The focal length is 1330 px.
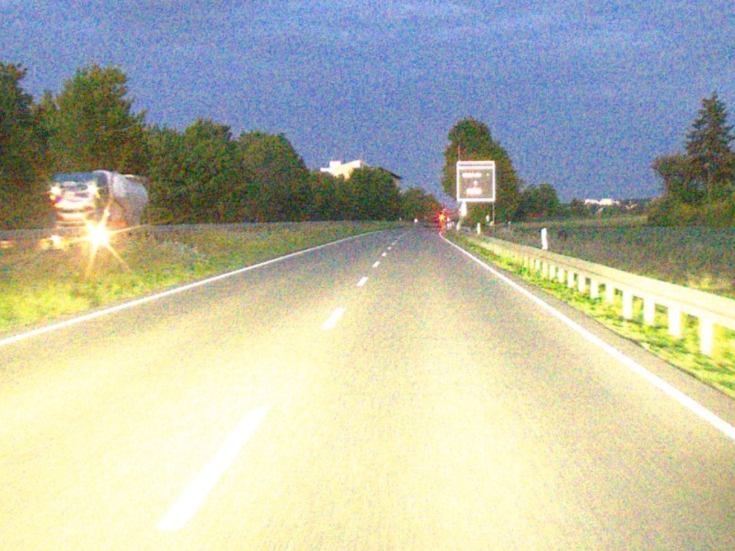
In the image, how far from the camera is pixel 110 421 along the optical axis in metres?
10.3

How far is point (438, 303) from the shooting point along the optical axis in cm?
2432

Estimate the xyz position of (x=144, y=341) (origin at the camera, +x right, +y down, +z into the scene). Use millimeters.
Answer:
(-2714, 768, 16542)

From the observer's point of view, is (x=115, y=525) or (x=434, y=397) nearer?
(x=115, y=525)

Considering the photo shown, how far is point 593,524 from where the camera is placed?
22.1 ft

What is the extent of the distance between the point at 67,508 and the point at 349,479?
1685 millimetres

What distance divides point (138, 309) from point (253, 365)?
849 cm

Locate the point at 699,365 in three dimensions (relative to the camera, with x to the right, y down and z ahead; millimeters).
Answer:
(3627, 942, 14417)

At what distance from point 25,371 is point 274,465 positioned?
219 inches

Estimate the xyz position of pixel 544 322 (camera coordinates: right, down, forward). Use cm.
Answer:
(267, 67, 2004)

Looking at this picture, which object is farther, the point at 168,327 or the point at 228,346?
the point at 168,327

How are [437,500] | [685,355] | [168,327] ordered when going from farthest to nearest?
[168,327]
[685,355]
[437,500]

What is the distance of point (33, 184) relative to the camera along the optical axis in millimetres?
72289

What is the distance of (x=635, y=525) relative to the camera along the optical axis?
6.72m

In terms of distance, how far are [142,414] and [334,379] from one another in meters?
2.82

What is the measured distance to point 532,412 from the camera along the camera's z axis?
10.7 meters

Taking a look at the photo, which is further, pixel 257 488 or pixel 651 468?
pixel 651 468

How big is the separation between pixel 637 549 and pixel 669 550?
0.17 metres

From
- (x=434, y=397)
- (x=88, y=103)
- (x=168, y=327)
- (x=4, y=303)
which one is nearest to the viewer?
(x=434, y=397)

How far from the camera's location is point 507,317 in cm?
2113

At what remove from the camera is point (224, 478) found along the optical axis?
805cm

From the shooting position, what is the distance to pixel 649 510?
279 inches

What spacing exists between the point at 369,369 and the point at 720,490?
649cm
